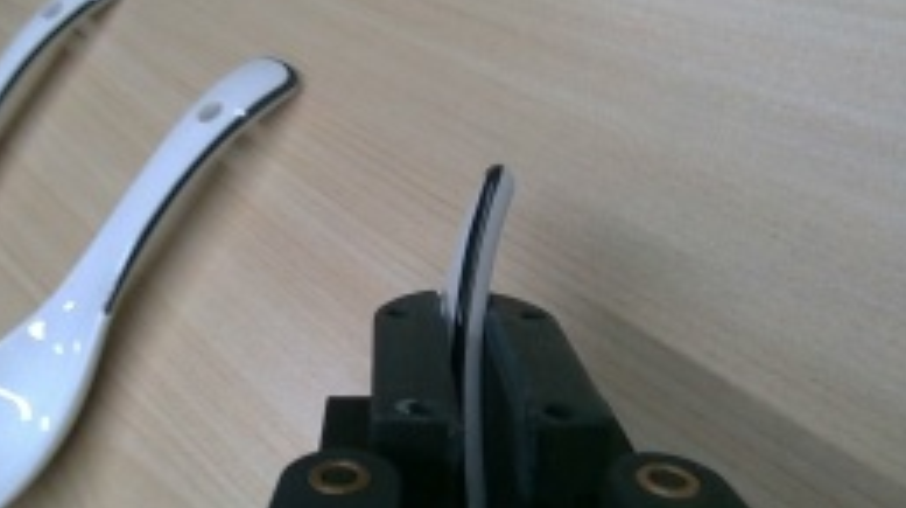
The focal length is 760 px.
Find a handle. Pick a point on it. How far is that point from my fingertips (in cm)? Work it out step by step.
Where the fingertips would meet: at (440, 341), depth ≈ 11.2 cm
Handle: at (260, 82), depth ≈ 17.2 cm
Forward = object depth − fingertip depth = 17.2 − 11.2 = 6.0 cm
Right of the fingertips ≈ -3.6 cm
Down from the fingertips ≈ -5.5 cm
Total distance = √(forward² + right² + down²) = √(6.0² + (-3.6)² + (-5.5)²) = 8.9 cm
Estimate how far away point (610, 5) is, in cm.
13.9
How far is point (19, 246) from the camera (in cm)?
21.0
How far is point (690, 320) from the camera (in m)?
0.116
